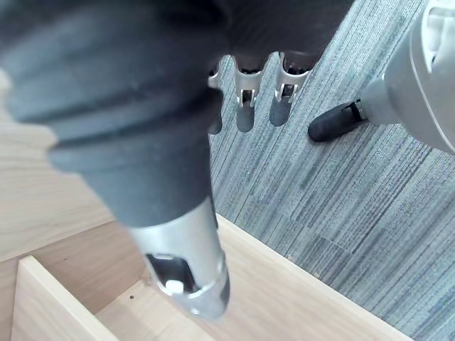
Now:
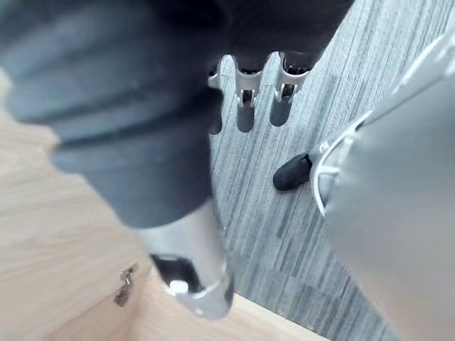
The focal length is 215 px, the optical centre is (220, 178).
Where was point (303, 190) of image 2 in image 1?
[338, 143]
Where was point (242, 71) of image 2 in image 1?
on the gripper
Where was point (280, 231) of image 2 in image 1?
[304, 182]
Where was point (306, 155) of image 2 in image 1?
[353, 103]
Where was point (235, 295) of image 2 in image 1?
[249, 236]
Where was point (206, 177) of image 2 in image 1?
on the gripper
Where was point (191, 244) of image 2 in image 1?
on the gripper
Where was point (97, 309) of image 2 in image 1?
hidden
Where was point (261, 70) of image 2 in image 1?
on the gripper
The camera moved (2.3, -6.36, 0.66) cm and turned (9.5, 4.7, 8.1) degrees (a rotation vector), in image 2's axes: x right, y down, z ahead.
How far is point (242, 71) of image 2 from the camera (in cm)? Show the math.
Match in image 1: it moves with the camera, so can't triangulate
Depth by eye ≈ 11.2 cm
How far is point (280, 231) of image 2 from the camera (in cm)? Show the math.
Match in image 1: (304, 182)
Lens distortion: small
Corrected for the turn = (304, 182) rotated by (-9.5, -4.7, -8.1) degrees = (287, 207)
Disparity in y = 207 - 231 = -24 px
Pixels from centre = 207 - 178 = 29 px
Depth = (focal length × move down - pixels from centre × move ahead) / disparity = (215 × (-6.36) - 29 × 0.66) / (-24) = (-1367.4 - 19.14) / (-24) = -1386.54 / (-24) = 57.8 cm
